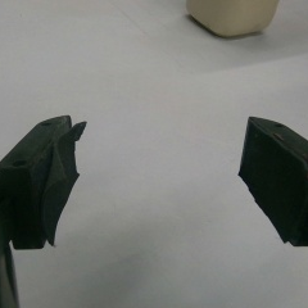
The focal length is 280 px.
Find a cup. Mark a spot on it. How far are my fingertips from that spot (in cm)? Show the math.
Where the fingertips would meet: at (157, 142), depth ≈ 10.8 cm
Cup: at (233, 17), depth ≈ 27.9 cm
Ahead = object depth - fingertip depth = 27.9 - 10.8 = 17.1 cm
Right of the fingertips ≈ 8.4 cm
Down from the fingertips ≈ -13.3 cm
Total distance = √(ahead² + right² + down²) = √(17.1² + 8.4² + (-13.3)²) = 23.2 cm
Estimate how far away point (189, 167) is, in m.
0.175
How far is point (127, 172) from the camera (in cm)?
16.7
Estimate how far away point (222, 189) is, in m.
0.166
